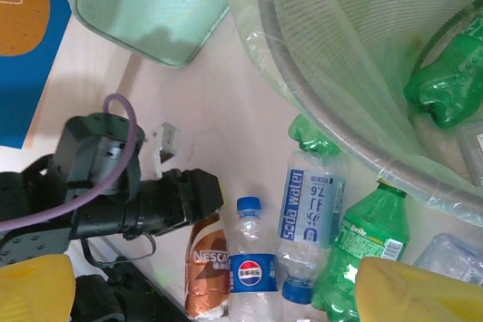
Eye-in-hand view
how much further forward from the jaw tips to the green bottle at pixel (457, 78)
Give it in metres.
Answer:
approximately 0.243 metres
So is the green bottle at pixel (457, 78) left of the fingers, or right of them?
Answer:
right
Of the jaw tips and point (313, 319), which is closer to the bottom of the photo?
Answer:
point (313, 319)
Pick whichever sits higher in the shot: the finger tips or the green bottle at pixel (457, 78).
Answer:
the green bottle at pixel (457, 78)
